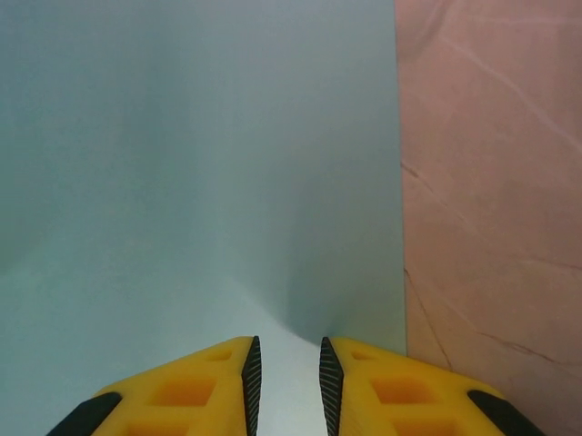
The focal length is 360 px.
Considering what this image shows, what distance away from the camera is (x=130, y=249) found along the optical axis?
10.7 cm

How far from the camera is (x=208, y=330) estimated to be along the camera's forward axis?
0.104m

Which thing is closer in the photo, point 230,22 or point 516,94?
point 516,94

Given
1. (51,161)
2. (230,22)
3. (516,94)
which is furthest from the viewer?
(51,161)

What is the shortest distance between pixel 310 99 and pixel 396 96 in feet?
0.055

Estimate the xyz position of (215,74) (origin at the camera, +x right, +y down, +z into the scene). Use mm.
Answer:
(-15, -32, 78)

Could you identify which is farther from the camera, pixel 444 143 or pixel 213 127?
pixel 213 127

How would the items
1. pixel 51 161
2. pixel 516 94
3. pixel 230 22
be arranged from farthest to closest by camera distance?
pixel 51 161 > pixel 230 22 > pixel 516 94

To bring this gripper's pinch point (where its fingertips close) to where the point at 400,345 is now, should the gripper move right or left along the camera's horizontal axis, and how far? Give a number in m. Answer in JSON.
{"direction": "right", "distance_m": 0.023}

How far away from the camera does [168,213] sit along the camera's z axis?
9.6 centimetres

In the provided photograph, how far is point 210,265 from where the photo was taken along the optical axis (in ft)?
0.317

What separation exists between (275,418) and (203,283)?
50 mm

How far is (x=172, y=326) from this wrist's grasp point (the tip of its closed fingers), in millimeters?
40

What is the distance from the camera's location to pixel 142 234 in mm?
103

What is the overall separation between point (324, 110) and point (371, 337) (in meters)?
0.051

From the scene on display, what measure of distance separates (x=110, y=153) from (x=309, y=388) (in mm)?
85

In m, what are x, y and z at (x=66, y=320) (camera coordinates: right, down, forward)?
(-0.078, 0.036, 0.126)

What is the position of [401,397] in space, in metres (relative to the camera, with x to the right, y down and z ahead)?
(0.023, 0.035, 0.070)

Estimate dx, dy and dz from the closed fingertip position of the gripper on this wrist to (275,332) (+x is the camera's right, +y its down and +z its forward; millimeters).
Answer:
(-4, -4, 4)

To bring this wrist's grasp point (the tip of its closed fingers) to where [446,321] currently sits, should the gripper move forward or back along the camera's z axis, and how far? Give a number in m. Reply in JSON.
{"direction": "back", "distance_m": 0.025}

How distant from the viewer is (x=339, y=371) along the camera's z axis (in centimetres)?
7.1

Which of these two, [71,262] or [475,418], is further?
[71,262]

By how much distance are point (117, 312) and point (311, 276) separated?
0.231ft

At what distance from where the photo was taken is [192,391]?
7.1 centimetres

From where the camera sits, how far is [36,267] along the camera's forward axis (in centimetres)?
12.3

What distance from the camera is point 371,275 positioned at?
0.075m

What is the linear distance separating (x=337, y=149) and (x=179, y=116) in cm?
4.0
